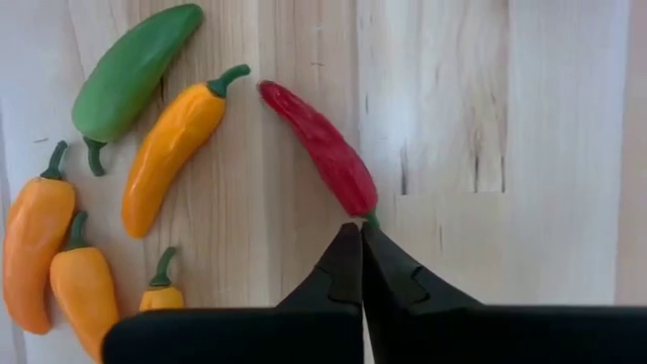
In a pixel editor, which arrow, left or right, would you hold to drag a marker placed on the green chilli @ x=115, y=94 over to the red chilli @ x=345, y=173? right
If someone behind the camera can't find the red chilli @ x=345, y=173, should I say check to the right or left of the green chilli @ x=115, y=94? right
If y increases upward from the bottom of the image, is the y of the green chilli @ x=115, y=94 minus the y of the red chilli @ x=345, y=173 negative or positive? positive
